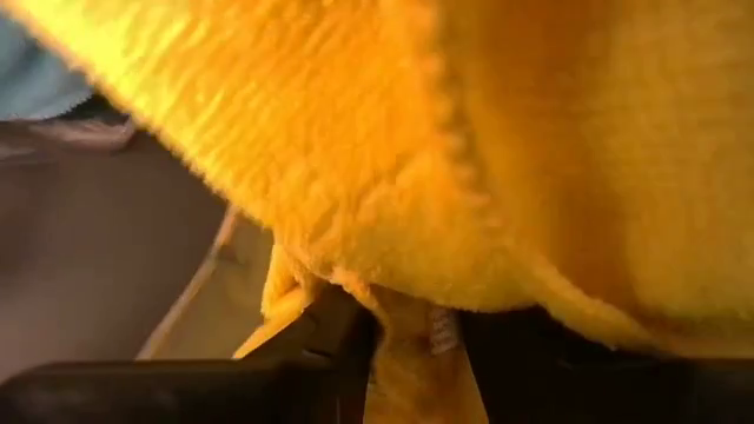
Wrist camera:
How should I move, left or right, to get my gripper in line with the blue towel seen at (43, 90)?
left

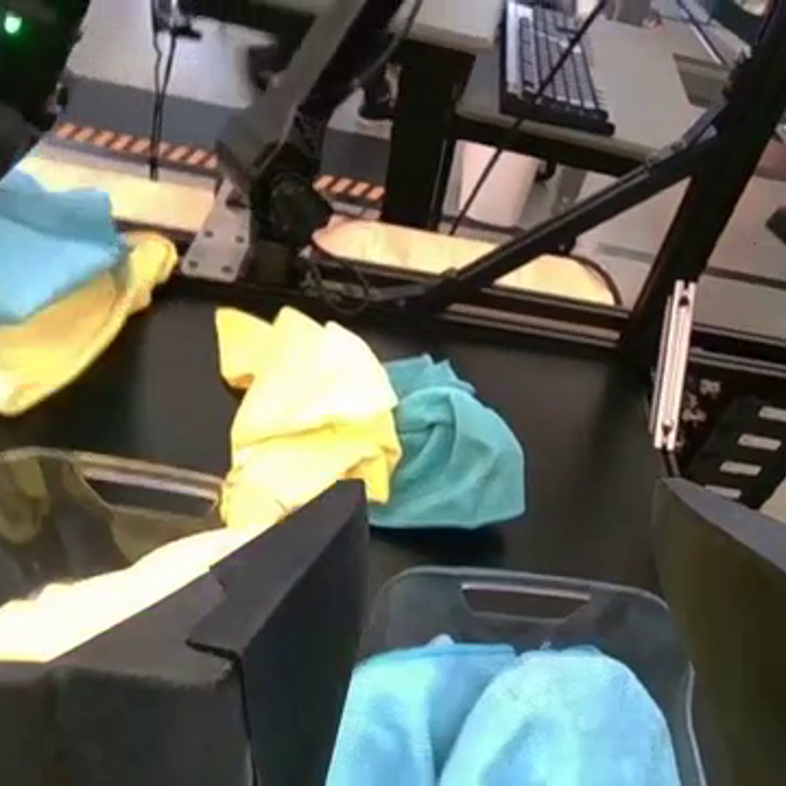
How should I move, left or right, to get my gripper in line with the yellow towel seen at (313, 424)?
left

